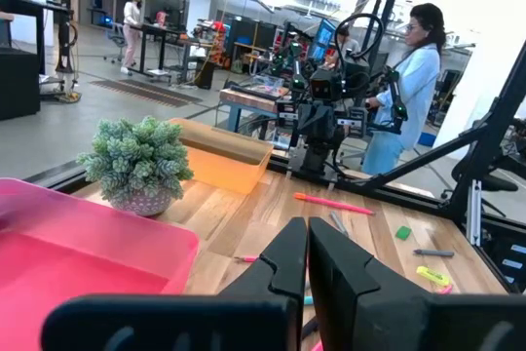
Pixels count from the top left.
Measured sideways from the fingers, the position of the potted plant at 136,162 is 20.5 centimeters left.
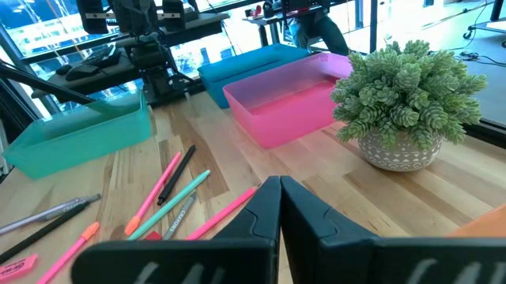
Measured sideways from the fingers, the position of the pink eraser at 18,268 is 29.5 centimeters left.
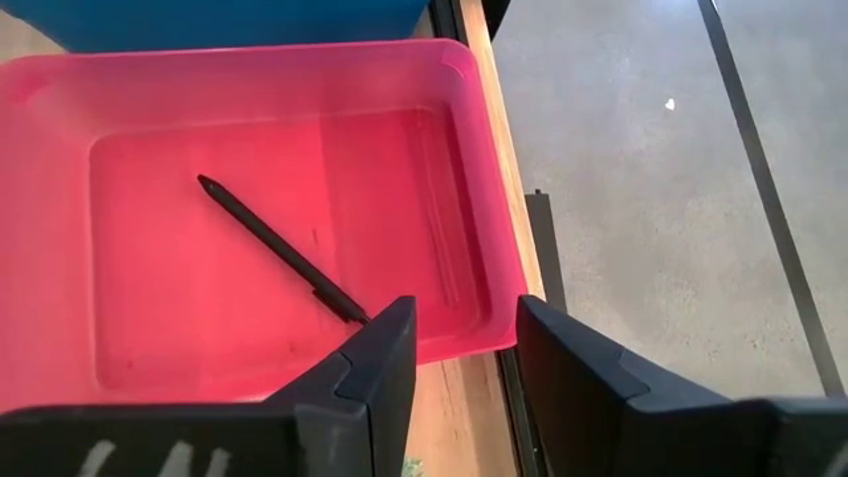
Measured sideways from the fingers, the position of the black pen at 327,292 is 7.8 centimeters left.
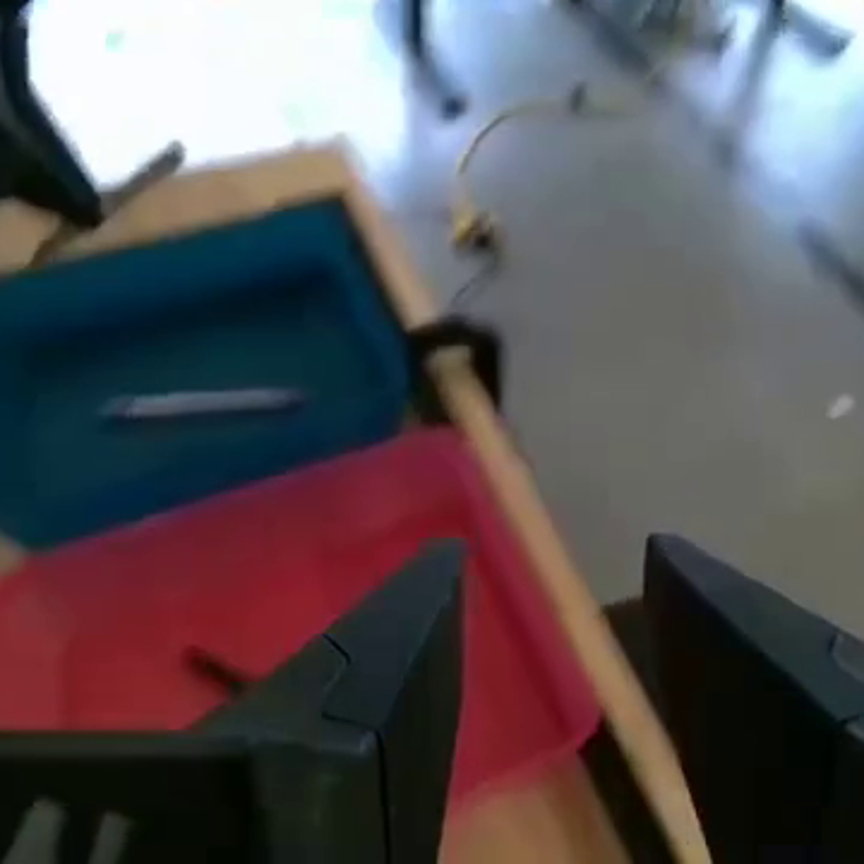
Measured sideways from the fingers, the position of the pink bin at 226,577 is 16.7 centimeters left.
